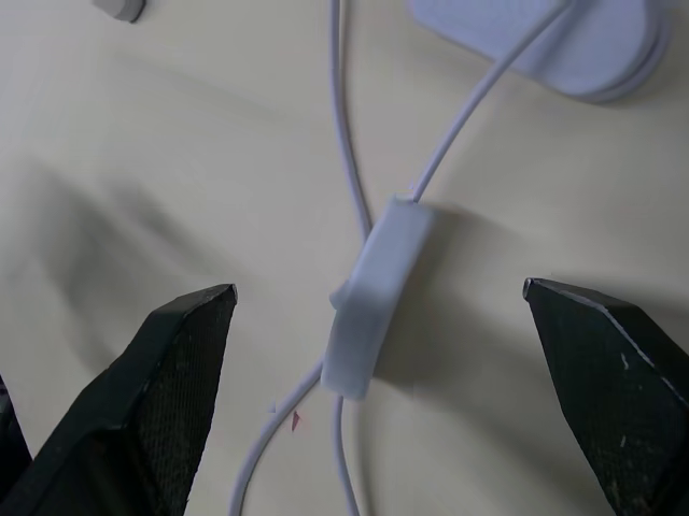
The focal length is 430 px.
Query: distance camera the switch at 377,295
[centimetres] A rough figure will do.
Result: 12 centimetres.
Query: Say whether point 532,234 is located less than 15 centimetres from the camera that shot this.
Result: Yes
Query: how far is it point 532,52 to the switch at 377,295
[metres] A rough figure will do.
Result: Approximately 0.08 metres.
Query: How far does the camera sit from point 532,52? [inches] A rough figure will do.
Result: About 4 inches from the camera.
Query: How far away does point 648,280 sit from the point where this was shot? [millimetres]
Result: Estimated at 100 millimetres.
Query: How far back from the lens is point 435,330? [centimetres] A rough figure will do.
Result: Looks like 13 centimetres.
